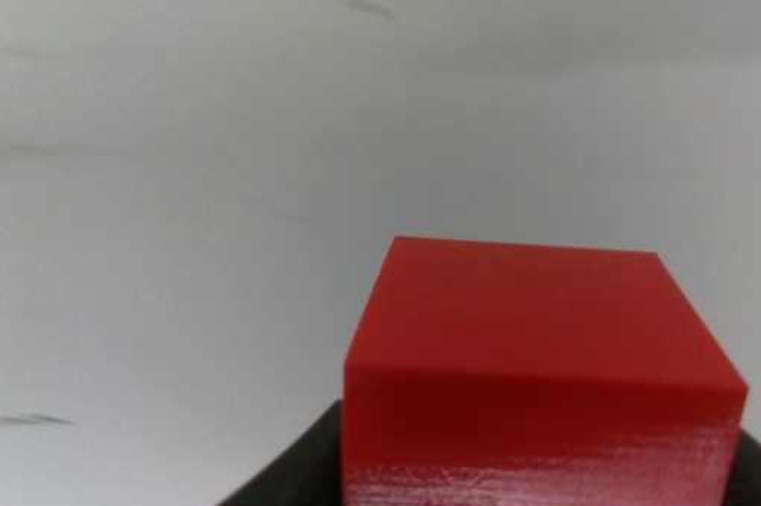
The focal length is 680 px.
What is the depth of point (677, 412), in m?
0.085
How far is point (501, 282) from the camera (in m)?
0.112
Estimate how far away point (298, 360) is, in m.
0.221
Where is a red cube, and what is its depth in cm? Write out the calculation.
Pixel: (540, 373)
Edge pixels: (345, 387), (745, 387)
Apparent size = 745 - 345 = 400 px
Physical size ≈ 4.9 cm
Distance = focal length * physical size / apparent size = 680 * 4.9 / 400 = 8.3 cm
